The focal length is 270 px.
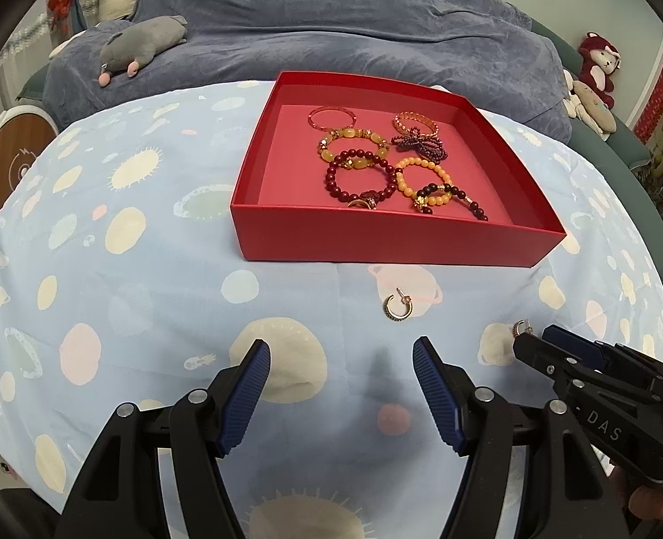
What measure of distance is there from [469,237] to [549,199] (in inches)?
9.34

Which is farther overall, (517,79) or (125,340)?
(517,79)

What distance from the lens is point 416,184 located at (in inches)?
9.07

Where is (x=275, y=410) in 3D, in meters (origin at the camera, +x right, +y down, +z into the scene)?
(-0.030, 0.074, 0.127)

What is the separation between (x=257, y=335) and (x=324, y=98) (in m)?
0.287

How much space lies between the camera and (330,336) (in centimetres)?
15.1

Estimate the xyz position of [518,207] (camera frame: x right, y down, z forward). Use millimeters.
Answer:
(179, -60, 210)

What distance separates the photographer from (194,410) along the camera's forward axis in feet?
0.219

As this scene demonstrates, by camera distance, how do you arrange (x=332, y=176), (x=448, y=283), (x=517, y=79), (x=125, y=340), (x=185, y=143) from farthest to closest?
(x=517, y=79), (x=185, y=143), (x=332, y=176), (x=448, y=283), (x=125, y=340)

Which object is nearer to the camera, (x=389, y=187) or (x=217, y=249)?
(x=217, y=249)

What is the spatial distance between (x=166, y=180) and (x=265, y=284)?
151mm

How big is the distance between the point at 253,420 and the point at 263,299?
71 mm

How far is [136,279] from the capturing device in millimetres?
155

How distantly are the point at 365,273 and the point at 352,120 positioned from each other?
206 mm

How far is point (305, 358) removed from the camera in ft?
0.470

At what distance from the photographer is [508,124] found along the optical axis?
37.9 cm

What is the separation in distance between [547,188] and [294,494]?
433 mm

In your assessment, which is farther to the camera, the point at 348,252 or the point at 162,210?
the point at 162,210

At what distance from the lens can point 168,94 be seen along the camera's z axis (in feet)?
1.062

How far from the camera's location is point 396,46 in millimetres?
748

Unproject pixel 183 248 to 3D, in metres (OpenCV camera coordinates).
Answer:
(-0.104, -0.015, 0.172)

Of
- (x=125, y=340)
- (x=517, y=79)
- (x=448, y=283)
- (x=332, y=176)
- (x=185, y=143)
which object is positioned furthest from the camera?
(x=517, y=79)

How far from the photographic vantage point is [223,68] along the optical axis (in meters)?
0.610
